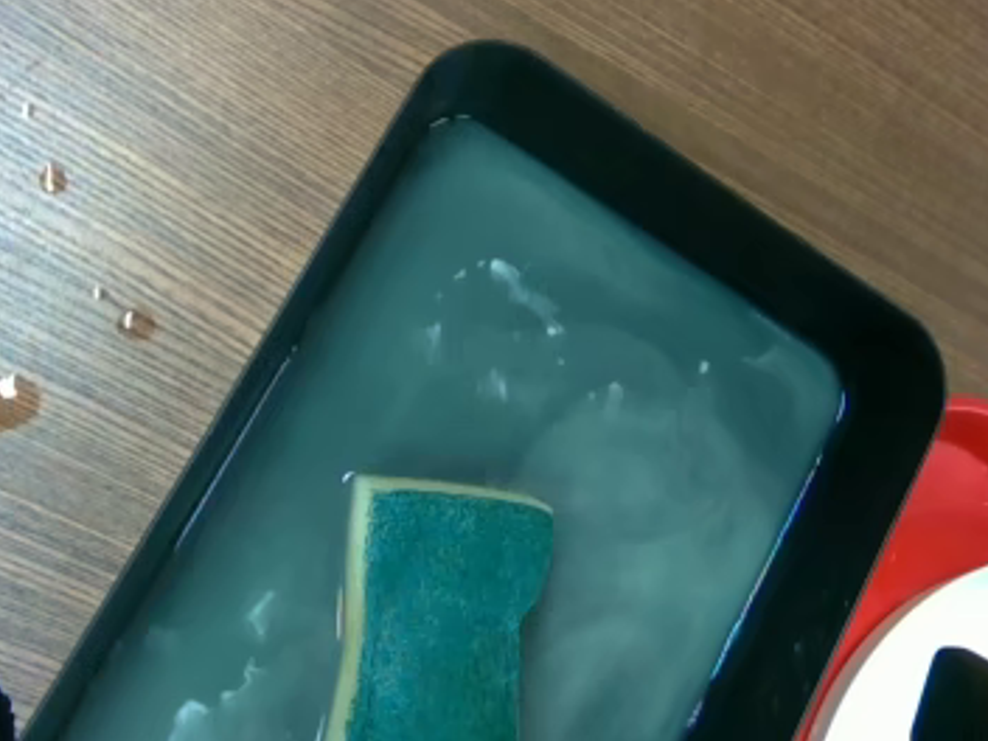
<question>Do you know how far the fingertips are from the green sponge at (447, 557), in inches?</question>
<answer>6.1 in</answer>
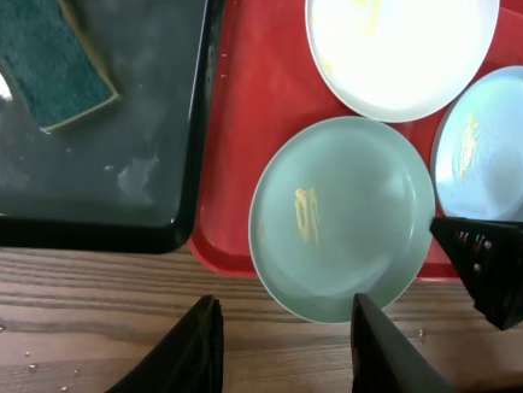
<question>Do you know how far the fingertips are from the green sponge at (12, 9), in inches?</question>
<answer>10.2 in</answer>
